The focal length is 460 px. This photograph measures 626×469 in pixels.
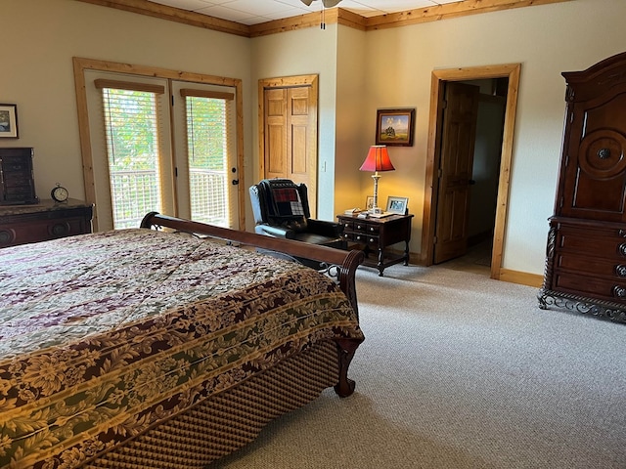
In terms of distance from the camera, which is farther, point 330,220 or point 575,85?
point 330,220

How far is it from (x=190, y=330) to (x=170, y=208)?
12.6 ft

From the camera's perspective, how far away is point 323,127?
5352 millimetres

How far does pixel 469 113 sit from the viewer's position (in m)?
5.57

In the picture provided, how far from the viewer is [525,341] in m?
3.39

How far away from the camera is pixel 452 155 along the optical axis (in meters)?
5.41

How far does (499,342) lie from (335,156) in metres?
2.81

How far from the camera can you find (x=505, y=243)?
4.73 metres

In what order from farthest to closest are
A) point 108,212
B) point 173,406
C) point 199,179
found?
point 199,179 → point 108,212 → point 173,406

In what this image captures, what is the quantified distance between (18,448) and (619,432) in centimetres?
266

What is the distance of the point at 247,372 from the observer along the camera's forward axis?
6.38ft

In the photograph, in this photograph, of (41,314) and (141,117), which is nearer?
(41,314)

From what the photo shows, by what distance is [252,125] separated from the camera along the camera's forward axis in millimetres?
6078

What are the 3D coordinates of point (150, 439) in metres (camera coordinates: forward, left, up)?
(1.65, 0.59, -0.74)

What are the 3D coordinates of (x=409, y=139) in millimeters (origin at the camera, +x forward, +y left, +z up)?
(5270, -1113, 1102)

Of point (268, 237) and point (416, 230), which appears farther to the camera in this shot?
point (416, 230)

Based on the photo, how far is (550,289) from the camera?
3.99m

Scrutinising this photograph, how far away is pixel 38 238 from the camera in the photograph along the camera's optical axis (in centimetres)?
376

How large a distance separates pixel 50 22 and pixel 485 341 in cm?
462

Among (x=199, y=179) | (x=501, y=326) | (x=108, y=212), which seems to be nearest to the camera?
(x=501, y=326)

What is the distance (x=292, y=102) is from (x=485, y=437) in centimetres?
440

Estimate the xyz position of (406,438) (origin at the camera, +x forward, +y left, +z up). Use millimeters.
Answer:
(2285, -468, -1022)

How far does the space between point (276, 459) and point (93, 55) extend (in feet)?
13.6
